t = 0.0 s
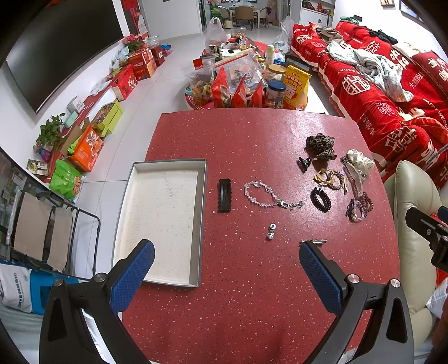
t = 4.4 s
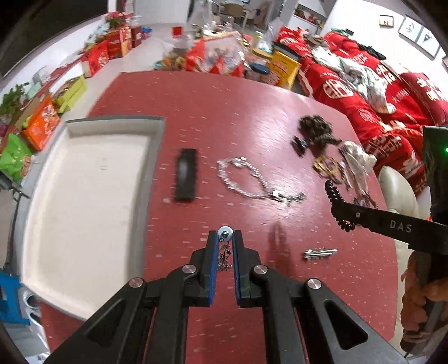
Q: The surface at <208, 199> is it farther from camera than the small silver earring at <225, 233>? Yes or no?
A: yes
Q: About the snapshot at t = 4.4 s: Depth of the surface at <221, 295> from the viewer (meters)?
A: 0.18m
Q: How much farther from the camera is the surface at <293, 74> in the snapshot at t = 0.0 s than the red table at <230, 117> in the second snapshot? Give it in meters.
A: 0.37m
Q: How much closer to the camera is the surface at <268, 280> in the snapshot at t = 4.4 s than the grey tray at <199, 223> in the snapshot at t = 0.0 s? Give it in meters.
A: 0.30m
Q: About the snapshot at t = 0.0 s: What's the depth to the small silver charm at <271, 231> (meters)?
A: 0.36m
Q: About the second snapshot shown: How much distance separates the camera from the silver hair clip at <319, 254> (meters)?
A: 0.22m
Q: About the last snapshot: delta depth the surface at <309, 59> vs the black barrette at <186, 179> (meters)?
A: 1.02m
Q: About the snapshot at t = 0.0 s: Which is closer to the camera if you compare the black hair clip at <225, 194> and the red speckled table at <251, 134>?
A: the black hair clip
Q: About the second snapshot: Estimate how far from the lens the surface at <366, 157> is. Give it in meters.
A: 0.33m
